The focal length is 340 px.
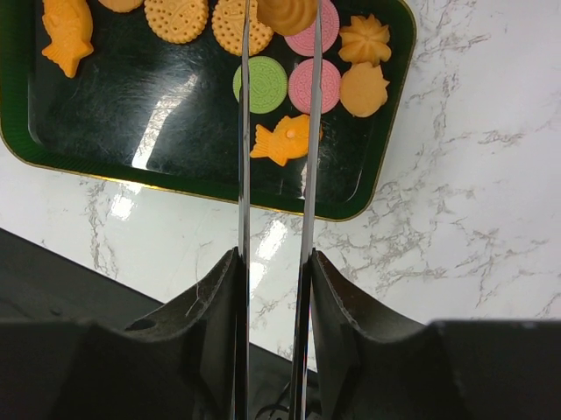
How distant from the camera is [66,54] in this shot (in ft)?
0.877

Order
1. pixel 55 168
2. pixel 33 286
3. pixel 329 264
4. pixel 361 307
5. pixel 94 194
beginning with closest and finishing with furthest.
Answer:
pixel 361 307
pixel 329 264
pixel 55 168
pixel 94 194
pixel 33 286

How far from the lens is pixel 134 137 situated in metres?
0.297

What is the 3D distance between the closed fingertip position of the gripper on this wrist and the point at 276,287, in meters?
0.202

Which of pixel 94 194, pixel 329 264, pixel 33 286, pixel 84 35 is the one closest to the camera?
pixel 329 264

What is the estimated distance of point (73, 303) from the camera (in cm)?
34.2

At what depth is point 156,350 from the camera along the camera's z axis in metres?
0.044

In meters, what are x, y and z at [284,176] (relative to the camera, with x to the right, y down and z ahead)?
(0.005, -0.031, 0.308)

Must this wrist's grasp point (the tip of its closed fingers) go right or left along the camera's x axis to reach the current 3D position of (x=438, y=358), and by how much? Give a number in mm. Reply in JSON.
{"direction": "right", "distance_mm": 17}

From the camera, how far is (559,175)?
315 millimetres

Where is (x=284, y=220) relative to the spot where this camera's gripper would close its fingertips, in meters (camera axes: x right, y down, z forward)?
(0.007, -0.011, 0.175)

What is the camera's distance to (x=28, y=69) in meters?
0.280

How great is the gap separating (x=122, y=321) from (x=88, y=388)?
360 mm

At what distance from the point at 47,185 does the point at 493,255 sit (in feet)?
1.415

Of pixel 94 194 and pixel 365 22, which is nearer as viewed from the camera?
pixel 365 22

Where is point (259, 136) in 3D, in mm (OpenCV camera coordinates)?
(-16, -62, 289)

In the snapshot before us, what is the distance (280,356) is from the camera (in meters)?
0.365

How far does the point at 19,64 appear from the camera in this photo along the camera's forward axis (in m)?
0.274

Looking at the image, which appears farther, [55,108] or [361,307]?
[55,108]

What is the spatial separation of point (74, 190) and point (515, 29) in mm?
407

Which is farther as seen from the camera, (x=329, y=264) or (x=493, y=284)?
(x=493, y=284)

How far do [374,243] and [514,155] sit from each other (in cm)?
14.9

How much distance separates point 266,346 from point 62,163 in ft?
0.858

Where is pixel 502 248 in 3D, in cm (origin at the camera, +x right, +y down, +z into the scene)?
(22.0, 3.7, 33.4)

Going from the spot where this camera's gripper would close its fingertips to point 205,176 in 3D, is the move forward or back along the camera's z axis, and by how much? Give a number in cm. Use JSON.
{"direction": "forward", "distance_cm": 15.8}

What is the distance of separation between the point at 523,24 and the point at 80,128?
383mm

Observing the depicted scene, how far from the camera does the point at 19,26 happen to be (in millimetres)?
265
